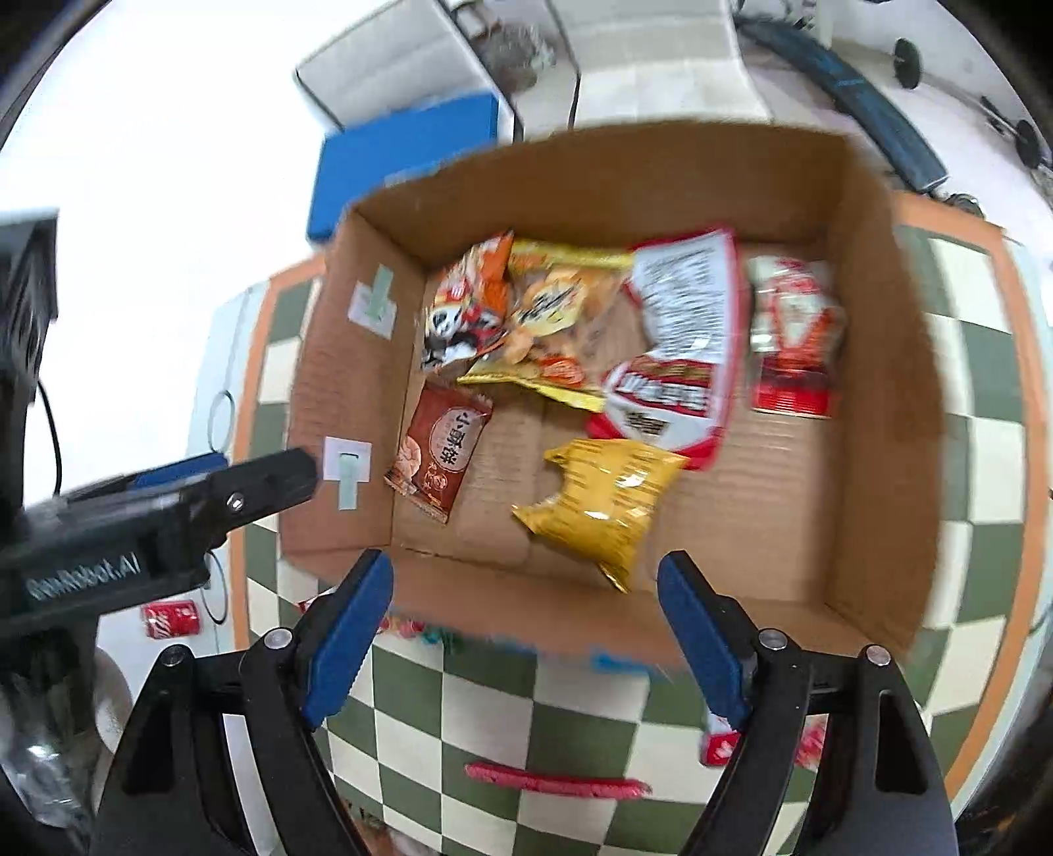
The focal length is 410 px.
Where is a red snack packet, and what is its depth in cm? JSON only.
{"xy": [447, 420], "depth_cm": 26.6}
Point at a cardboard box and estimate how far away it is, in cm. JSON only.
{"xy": [813, 521], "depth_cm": 18.2}
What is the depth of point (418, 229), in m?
0.255
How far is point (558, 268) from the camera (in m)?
0.245
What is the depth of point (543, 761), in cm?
22.8
